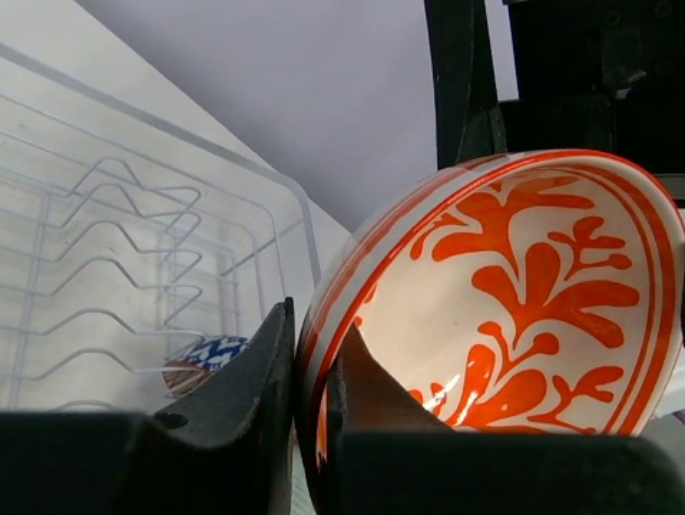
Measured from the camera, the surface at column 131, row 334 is 0.44 m away.
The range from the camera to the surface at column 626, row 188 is 0.15 m.
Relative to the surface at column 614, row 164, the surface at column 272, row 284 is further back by 0.45 m.
